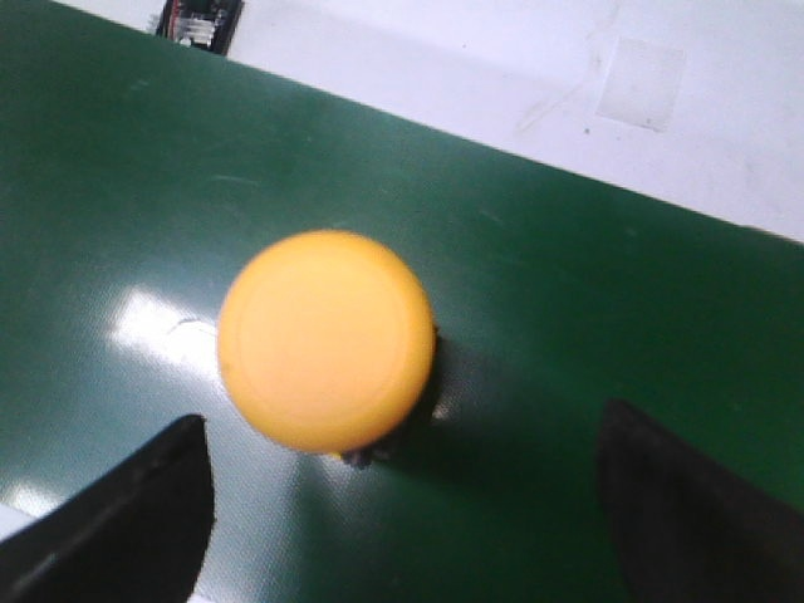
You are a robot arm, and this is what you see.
What lateral correction lines the TCP up with the yellow button at (328, 333)?
Answer: Left 1.5 centimeters.
How much higher or lower than the tool line is the yellow button at (328, 333), as seen by the wrist camera?
Answer: Up 2.5 centimeters.
